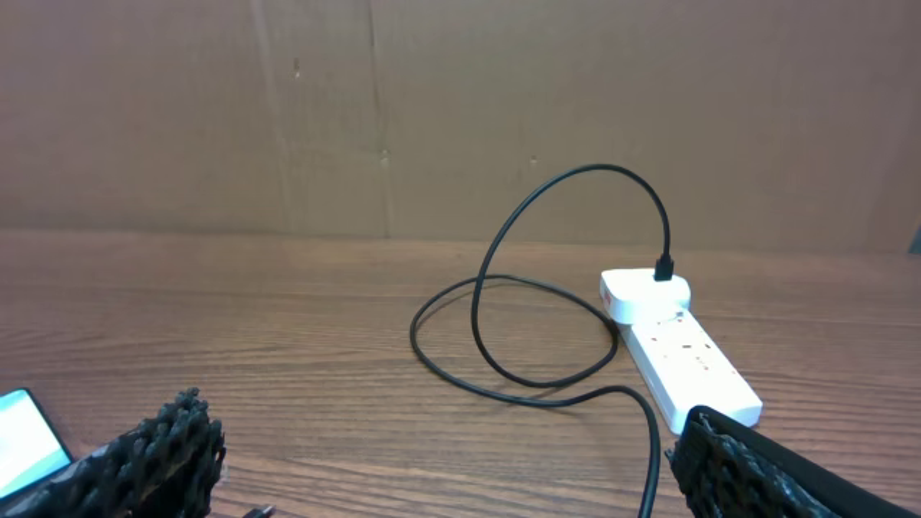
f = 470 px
### Give the horizontal offset in the image from the fingertips to the phone. A rough figure will do.
28 centimetres left

### Please report the up or down distance, in the wrist camera image, between the gripper's pointing line and the phone. A rough figure will do.
18 centimetres down

### How far away along the pointing direction is the phone from the gripper fingertips? A rough figure will do.
15 centimetres

